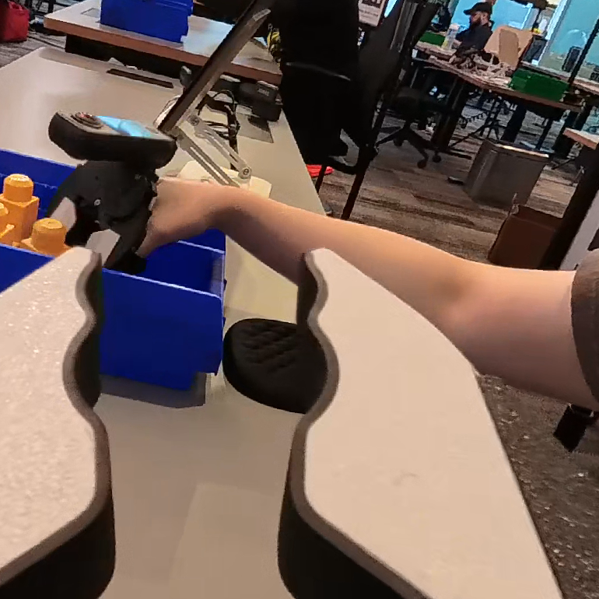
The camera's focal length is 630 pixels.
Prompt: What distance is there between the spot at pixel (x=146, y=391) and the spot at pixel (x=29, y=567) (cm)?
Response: 45.8 cm

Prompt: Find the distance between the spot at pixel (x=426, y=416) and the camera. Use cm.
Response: 9.0 cm

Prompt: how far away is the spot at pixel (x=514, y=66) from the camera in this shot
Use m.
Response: 4.718 m

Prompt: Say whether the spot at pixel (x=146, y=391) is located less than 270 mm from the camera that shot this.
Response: no

